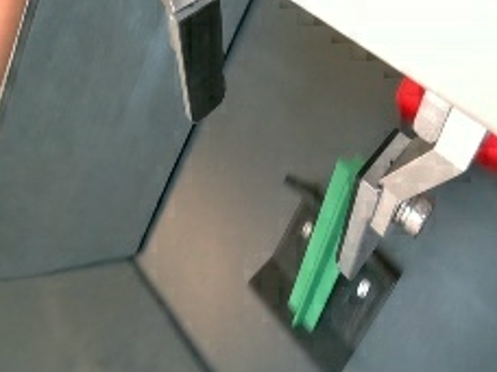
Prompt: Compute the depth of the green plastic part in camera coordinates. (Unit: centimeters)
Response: Approximately 31.3 centimetres.

